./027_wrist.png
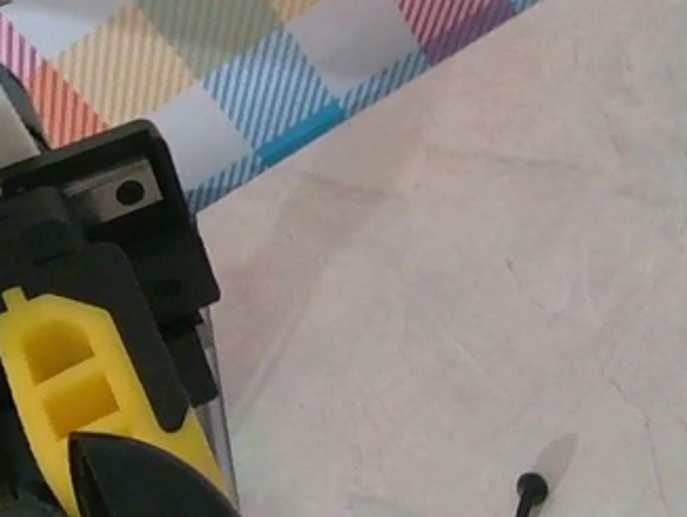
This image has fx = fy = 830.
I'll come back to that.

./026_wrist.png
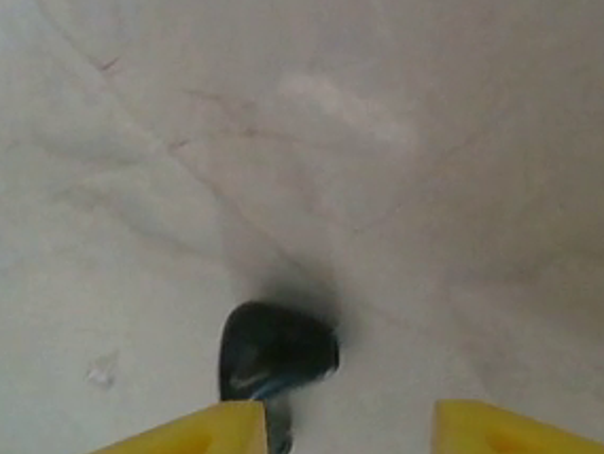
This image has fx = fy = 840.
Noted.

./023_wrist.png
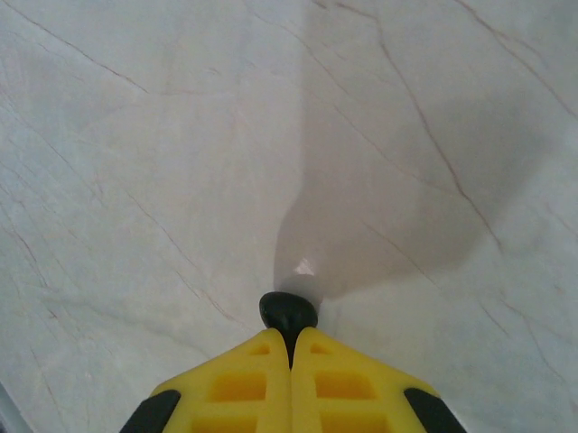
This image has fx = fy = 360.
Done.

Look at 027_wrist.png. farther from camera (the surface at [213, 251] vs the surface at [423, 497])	surface at [213, 251]
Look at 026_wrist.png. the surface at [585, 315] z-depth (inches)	4
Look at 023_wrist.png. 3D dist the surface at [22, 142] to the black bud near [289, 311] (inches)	5
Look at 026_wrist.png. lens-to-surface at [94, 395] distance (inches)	6
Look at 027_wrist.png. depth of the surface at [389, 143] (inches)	25
